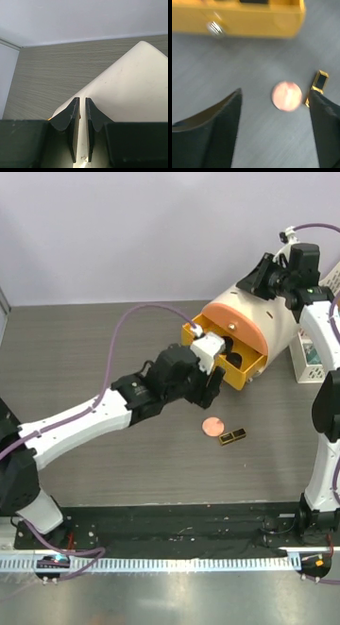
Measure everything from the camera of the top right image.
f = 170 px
> How far away along the pointing direction is the lipstick at [319, 80] from the gripper fingertips? In centimeters, please.
11.9cm.
> How far should you strafe to line up with the open orange drawer at [229, 15]? In centimeters, please.
Left 5.8cm.
> gripper pushed 5cm where it points... still short of the compact at [287, 95]?
Yep.
> For alignment with the compact at [287, 95], what lateral step should the arm take? In centimeters, please.
Right 1.6cm.
> Depth estimate for the open orange drawer at [229, 15], please. In centimeters, please.
20.3cm.
